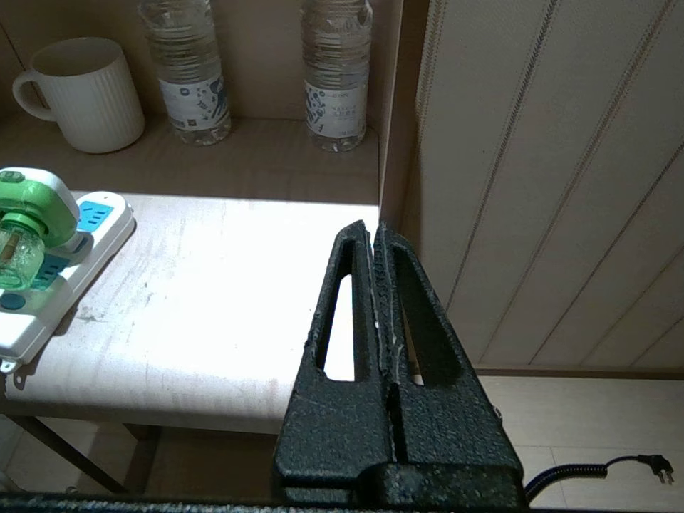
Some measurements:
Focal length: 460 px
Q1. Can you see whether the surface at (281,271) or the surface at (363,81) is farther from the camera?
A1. The surface at (363,81)

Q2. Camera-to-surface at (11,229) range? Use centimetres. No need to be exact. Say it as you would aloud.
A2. Thirty-one centimetres

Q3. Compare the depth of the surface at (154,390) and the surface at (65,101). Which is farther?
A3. The surface at (65,101)

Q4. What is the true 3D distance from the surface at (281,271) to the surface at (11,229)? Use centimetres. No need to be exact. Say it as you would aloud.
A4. Twenty-one centimetres

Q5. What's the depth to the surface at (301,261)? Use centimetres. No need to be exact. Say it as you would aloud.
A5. Forty-three centimetres

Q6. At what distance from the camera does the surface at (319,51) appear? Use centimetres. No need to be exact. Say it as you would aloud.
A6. Forty-six centimetres

